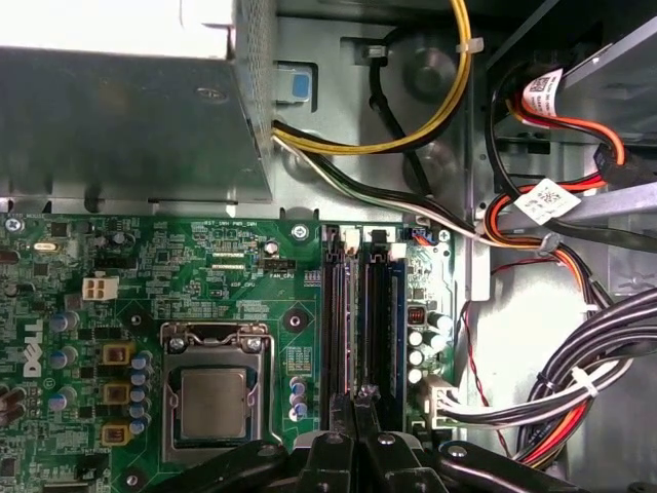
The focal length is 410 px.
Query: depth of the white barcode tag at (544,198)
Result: 135 mm.
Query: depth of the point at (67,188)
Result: 171 mm.
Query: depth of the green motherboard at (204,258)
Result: 196 mm.
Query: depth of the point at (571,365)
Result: 162 mm.
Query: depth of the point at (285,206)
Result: 209 mm.
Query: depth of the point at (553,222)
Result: 143 mm.
